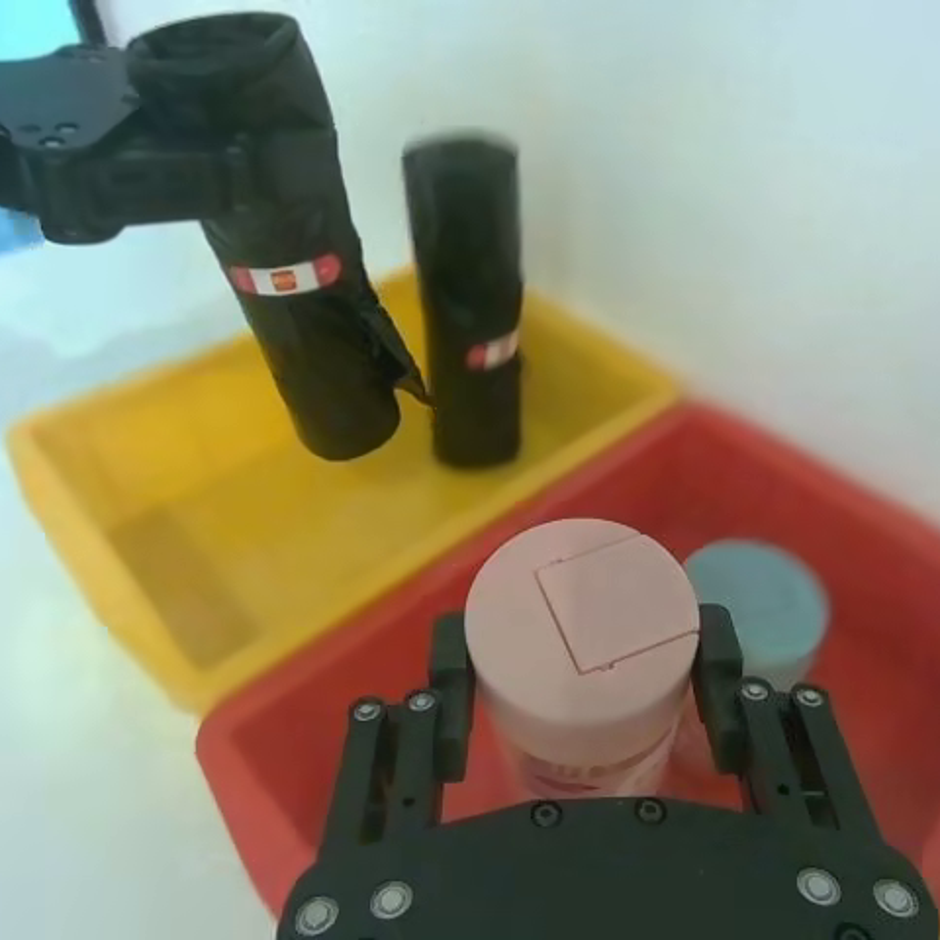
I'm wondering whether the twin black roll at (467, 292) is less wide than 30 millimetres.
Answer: no
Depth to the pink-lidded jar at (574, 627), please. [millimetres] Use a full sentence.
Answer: The depth of the pink-lidded jar at (574, 627) is 152 millimetres.
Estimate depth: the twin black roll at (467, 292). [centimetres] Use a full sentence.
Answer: In this image, the depth of the twin black roll at (467, 292) is roughly 32.9 centimetres.
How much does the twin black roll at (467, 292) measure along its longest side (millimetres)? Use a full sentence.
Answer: Tip to tip, the twin black roll at (467, 292) measures about 155 millimetres.
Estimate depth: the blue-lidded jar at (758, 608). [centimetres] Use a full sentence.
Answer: Relative to the camera, the blue-lidded jar at (758, 608) sits at a depth of 24.2 centimetres.
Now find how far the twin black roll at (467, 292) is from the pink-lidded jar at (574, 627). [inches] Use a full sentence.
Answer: Going straight from the pink-lidded jar at (574, 627) to the twin black roll at (467, 292) covers 8.3 inches.
